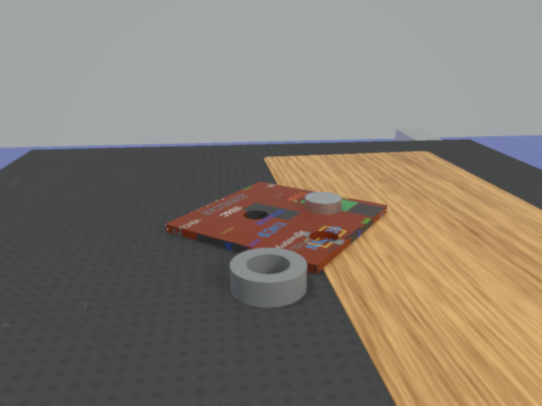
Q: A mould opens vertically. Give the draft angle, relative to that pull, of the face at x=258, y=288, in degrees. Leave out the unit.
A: 0
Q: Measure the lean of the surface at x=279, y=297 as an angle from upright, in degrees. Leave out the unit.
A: 0
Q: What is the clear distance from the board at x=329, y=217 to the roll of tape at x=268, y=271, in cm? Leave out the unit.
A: 0.7
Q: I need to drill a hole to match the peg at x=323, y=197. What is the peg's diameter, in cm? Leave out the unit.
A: 3.7
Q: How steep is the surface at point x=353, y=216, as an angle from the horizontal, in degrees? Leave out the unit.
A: 0
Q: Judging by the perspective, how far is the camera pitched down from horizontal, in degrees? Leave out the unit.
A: 19
